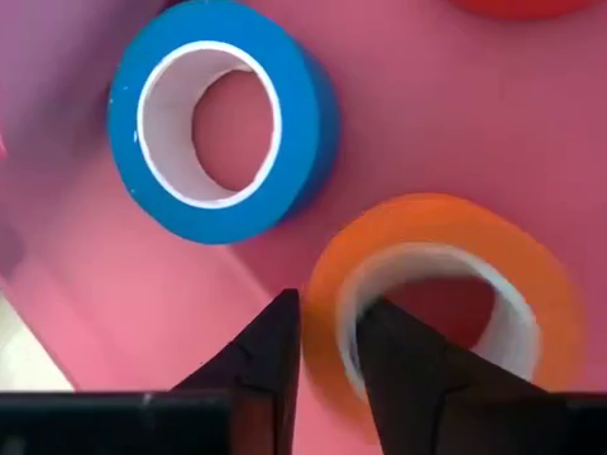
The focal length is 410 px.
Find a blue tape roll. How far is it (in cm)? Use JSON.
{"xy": [209, 38], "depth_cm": 10.1}
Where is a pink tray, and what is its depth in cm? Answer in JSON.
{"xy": [517, 115], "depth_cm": 10.0}
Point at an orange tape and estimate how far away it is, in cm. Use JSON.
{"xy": [436, 221], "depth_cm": 8.6}
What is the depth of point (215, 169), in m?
0.130
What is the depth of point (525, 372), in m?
0.085
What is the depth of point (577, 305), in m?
0.082
